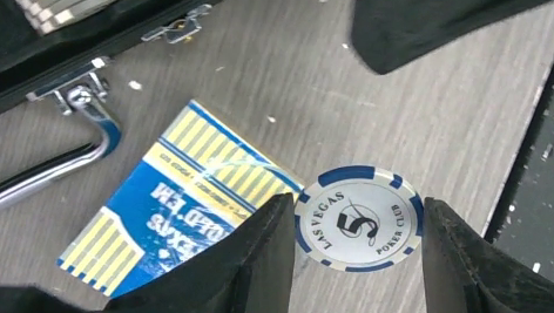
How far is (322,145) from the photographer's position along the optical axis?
25.0 centimetres

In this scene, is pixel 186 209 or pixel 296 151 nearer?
pixel 186 209

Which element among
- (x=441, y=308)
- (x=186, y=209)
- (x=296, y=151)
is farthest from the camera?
(x=296, y=151)

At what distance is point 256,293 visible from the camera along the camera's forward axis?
9.3cm

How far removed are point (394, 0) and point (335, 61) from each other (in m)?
0.135

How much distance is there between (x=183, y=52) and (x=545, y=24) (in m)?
0.181

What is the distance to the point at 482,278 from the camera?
0.080 m

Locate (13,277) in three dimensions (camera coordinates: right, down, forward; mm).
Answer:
(-118, 55, 255)

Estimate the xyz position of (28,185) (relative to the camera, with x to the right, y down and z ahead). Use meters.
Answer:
(-0.104, 0.012, 0.237)

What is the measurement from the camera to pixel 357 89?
0.245 metres

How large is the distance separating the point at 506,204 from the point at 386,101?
0.089 meters

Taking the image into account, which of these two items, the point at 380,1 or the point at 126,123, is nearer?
the point at 380,1

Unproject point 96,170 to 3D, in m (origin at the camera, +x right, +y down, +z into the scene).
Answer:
(-0.080, 0.006, 0.247)

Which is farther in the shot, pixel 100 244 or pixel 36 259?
pixel 36 259

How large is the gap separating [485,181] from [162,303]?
0.222 meters

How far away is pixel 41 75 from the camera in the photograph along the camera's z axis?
0.204 meters

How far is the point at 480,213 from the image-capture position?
260 mm

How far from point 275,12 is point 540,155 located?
0.158m

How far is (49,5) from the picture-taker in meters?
0.189

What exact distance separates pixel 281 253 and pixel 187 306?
1.83 inches

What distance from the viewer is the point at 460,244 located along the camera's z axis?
0.321ft

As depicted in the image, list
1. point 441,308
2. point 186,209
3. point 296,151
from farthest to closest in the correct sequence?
point 296,151 > point 186,209 > point 441,308

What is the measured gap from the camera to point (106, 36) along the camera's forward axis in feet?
0.670
